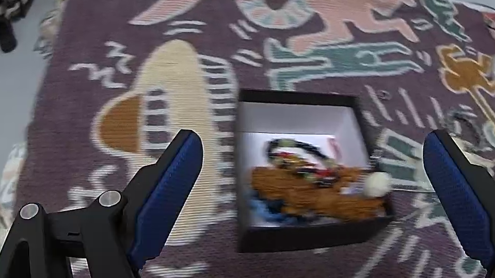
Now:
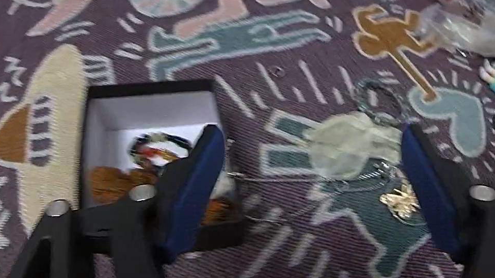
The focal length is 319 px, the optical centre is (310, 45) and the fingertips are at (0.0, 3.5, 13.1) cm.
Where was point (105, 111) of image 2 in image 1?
[244, 113]
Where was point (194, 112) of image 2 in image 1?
[332, 124]
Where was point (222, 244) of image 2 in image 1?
[354, 240]
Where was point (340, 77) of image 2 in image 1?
[432, 106]
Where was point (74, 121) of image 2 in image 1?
[198, 118]
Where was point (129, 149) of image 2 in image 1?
[264, 151]
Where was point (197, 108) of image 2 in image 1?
[335, 120]
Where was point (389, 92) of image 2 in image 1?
[470, 124]
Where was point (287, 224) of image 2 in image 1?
[398, 226]
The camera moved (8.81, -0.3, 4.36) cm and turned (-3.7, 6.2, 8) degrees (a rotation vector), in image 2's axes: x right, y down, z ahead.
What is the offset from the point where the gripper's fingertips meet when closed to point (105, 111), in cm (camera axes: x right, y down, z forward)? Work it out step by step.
Same point in image 1: (244, 113)
Lens distortion: too large to triangulate
Depth ~ 21.1 cm
Right of the camera ~ -16.4 cm
Down from the camera ~ 5.2 cm
From the fingertips = (right, down, depth) - fingertips = (-16.4, 5.2, 21.1) - (0.0, 3.5, 13.1) = (-16.4, 1.7, 8.0) cm
Would closing now pinch that exact spot? no
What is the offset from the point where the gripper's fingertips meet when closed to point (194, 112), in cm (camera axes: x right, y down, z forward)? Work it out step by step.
Same point in image 1: (332, 124)
Lens distortion: small
With the camera's turn undone = (332, 124) rotated by (3.7, -6.2, -8) degrees = (307, 101)
Parallax in x = 307 - 194 = 113 px
Pixels from centre = 307 - 310 = -3 px
Depth = (focal length * move right - pixels from centre * move ahead) / parallax = (319 * 8.81 - (-3) * 4.36) / 113 = (2810.39 - (-13.08)) / 113 = 2823.47 / 113 = 25.0 cm
Right of the camera ~ -9.7 cm
Down from the camera ~ 5.6 cm
From the fingertips = (right, down, depth) - fingertips = (-9.7, 5.6, 25.0) - (0.0, 3.5, 13.1) = (-9.7, 2.1, 11.9) cm
Would closing now pinch that exact spot? no
